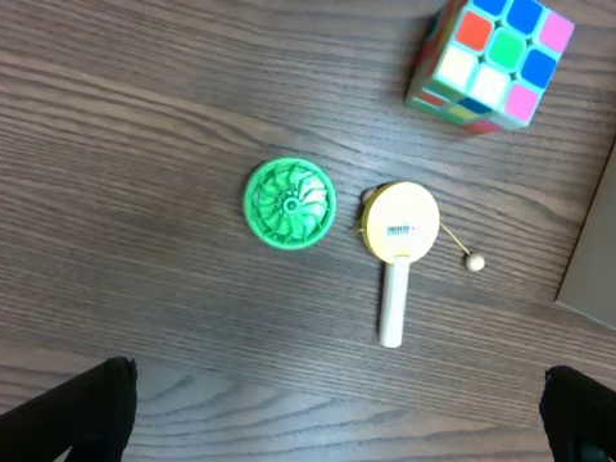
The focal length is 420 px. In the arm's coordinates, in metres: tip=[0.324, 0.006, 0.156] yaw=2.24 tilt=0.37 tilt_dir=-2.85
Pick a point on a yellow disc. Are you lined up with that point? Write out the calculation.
Yellow disc: pixel (401, 213)
Going straight down, the gripper lands at: (302, 256)
Gap right in the image: about 0.057 m
Gap up in the image: about 0.029 m
Image right, in the arm's axes = (cos(yaw), sin(yaw)) = (cos(2.24), sin(2.24)) = (-0.620, 0.784)
Image up, in the arm's axes = (-sin(yaw), cos(yaw)) = (-0.784, -0.620)
Move = gap right * image right + gap up * image up = 0.057 * (-0.620, 0.784) + 0.029 * (-0.784, -0.620) = (-0.058, 0.027) m
New position = tip + move = (0.324, 0.006) + (-0.058, 0.027) = (0.266, 0.033) m
Distance to move = sqrt((-0.058)^2 + 0.027^2) = 0.064 m
Lined up (within 0.02 m)? 0.064 >= 0.02, so no
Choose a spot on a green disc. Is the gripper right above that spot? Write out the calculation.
Green disc: pixel (290, 199)
Going straight down, the gripper lands at: (302, 256)
Gap right in the image: about -0.008 m
Gap up in the image: about 0.037 m
Image right, in the arm's axes = (cos(yaw), sin(yaw)) = (cos(2.24), sin(2.24)) = (-0.620, 0.784)
Image up, in the arm's axes = (-sin(yaw), cos(yaw)) = (-0.784, -0.620)
Move = gap right * image right + gap up * image up = -0.008 * (-0.620, 0.784) + 0.037 * (-0.784, -0.620) = (-0.024, -0.029) m
New position = tip + move = (0.324, 0.006) + (-0.024, -0.029) = (0.300, -0.023) m
Distance to move = sqrt((-0.024)^2 + (-0.029)^2) = 0.038 m
Lined up (within 0.02 m)? 0.038 >= 0.02, so no
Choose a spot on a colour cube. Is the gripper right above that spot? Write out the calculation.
Colour cube: pixel (496, 44)
Going straight down, the gripper lands at: (302, 256)
Gap right in the image: about 0.091 m
Gap up in the image: about 0.113 m
Image right, in the arm's axes = (cos(yaw), sin(yaw)) = (cos(2.24), sin(2.24)) = (-0.620, 0.784)
Image up, in the arm's axes = (-sin(yaw), cos(yaw)) = (-0.784, -0.620)
Move = gap right * image right + gap up * image up = 0.091 * (-0.620, 0.784) + 0.113 * (-0.784, -0.620) = (-0.145, 0.001) m
New position = tip + move = (0.324, 0.006) + (-0.145, 0.001) = (0.179, 0.007) m
Distance to move = sqrt((-0.145)^2 + 0.001^2) = 0.145 m
Lined up (within 0.02 m)? 0.145 >= 0.02, so no
